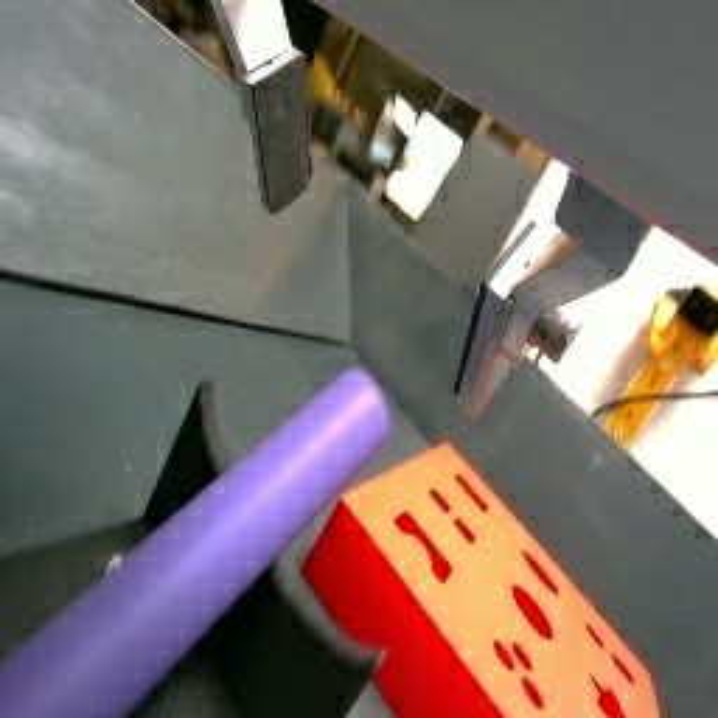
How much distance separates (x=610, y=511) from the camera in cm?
49.2

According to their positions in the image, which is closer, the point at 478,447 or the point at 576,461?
the point at 576,461

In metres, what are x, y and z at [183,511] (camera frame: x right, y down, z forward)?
(-0.060, 0.041, 0.155)

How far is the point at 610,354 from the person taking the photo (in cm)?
59.3

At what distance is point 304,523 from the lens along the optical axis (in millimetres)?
171

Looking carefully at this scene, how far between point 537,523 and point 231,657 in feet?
1.422

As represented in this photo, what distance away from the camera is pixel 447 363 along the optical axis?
0.593 metres

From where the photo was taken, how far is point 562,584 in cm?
38.9

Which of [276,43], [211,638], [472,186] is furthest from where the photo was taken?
[472,186]

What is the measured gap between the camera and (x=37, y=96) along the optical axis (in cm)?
31.1

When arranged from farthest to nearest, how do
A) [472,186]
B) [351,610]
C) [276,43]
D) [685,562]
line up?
1. [472,186]
2. [685,562]
3. [351,610]
4. [276,43]

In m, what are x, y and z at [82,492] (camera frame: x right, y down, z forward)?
(-0.135, 0.050, 0.218)

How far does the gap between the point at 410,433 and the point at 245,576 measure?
0.430 meters

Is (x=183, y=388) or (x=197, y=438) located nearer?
(x=197, y=438)

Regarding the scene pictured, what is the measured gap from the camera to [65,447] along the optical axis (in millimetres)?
230

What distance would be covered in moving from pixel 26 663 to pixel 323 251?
0.527 metres

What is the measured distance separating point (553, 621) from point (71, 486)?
329 mm

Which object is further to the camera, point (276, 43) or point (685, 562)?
point (685, 562)

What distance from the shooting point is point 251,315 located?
1.559 ft

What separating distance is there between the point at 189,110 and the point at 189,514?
1.227 feet

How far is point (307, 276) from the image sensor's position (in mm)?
572

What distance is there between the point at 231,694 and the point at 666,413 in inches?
22.71

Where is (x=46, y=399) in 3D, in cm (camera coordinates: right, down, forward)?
(-17.0, 1.7, 24.2)
